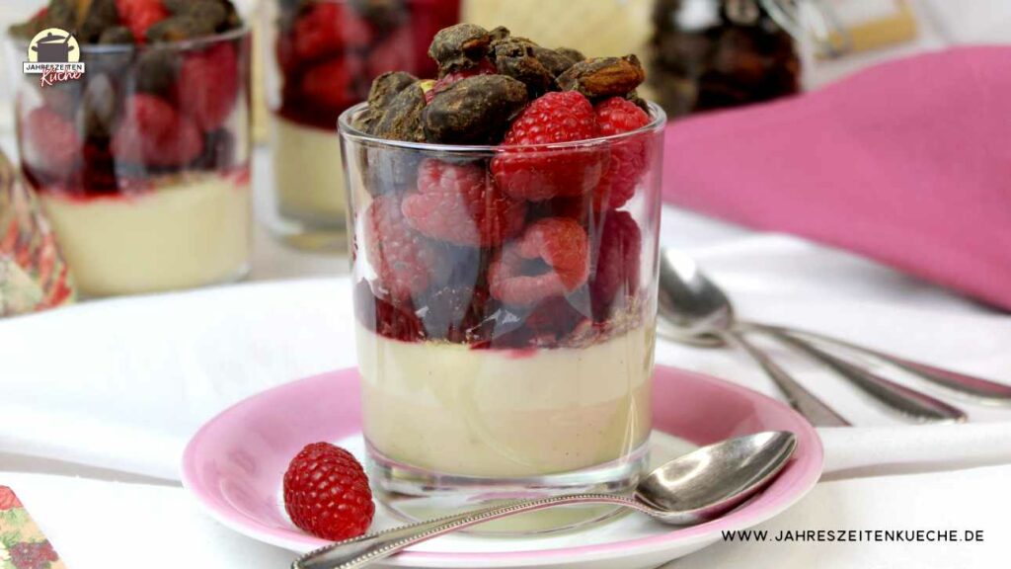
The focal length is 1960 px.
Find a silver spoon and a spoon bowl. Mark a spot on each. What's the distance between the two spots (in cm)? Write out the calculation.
Silver spoon: at (720, 322), depth ≈ 59.4 cm
Spoon bowl: at (714, 478), depth ≈ 45.5 cm
Offset in the image plane ≈ 3.7 cm
Depth offset = 59.4 - 45.5 = 13.9 cm
Distance = √(offset in the image plane² + depth offset²) = √(3.7² + 13.9²) = 14.4 cm
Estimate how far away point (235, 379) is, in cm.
54.6
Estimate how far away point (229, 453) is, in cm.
46.7
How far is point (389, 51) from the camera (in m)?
0.69
